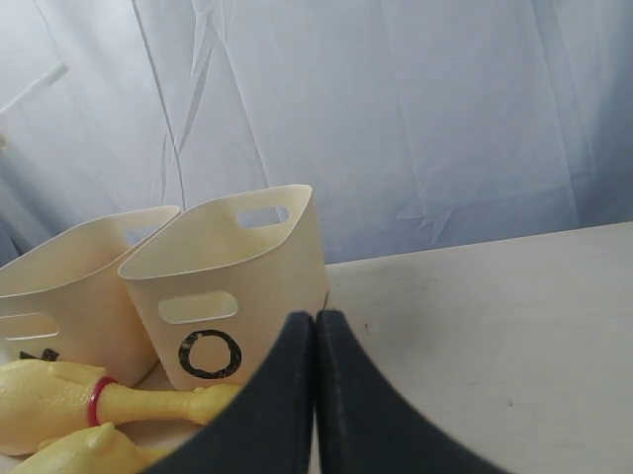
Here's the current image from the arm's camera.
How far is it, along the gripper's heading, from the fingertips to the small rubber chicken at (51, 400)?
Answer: 26.1 centimeters
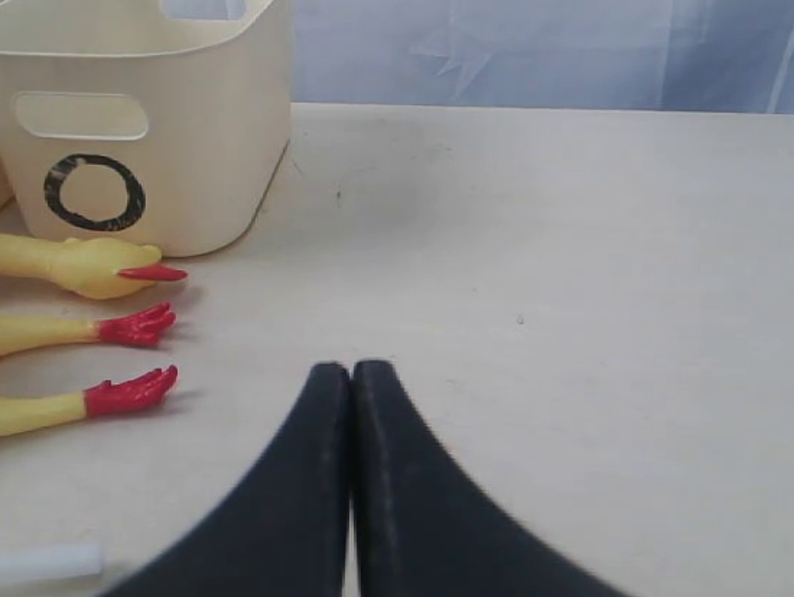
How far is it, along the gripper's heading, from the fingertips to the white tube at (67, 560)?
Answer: 12.3 centimeters
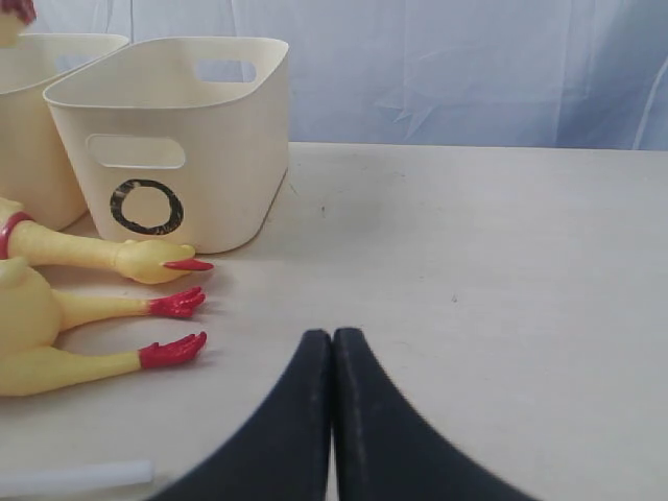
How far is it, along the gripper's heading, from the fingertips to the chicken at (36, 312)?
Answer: 20.8 centimeters
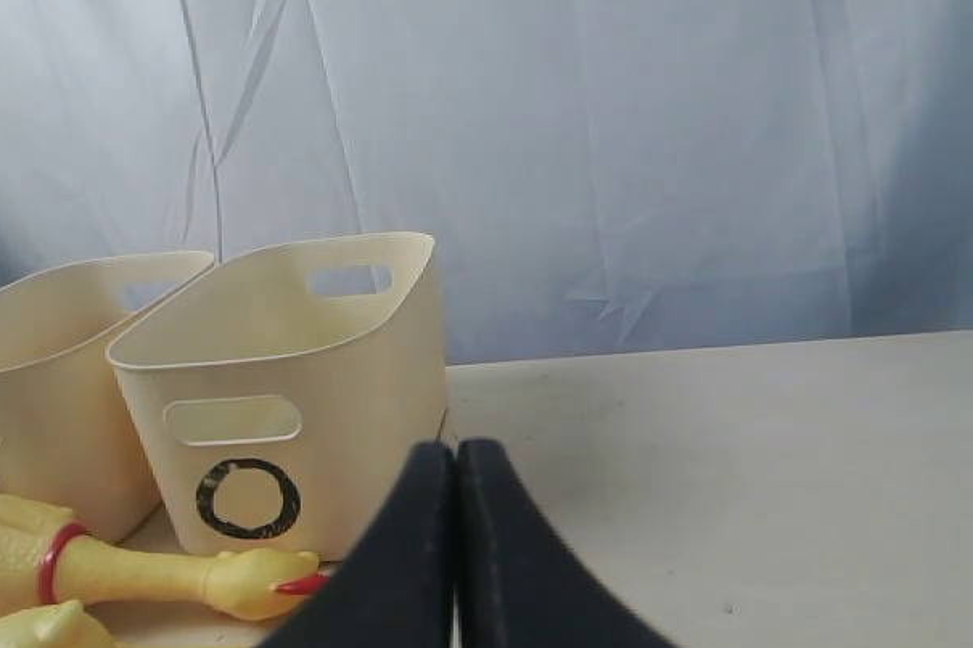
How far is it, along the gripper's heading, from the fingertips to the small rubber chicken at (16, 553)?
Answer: 26.3 centimeters
